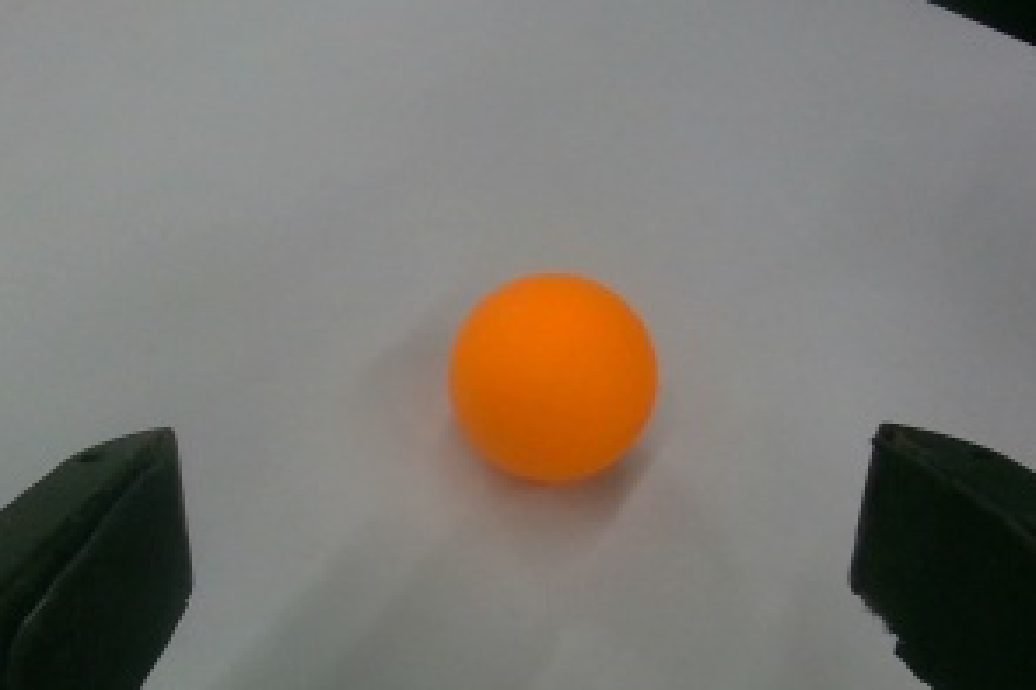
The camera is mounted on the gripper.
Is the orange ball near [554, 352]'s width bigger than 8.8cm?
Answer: No.
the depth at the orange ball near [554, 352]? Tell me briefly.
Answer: Maybe 13.2cm.
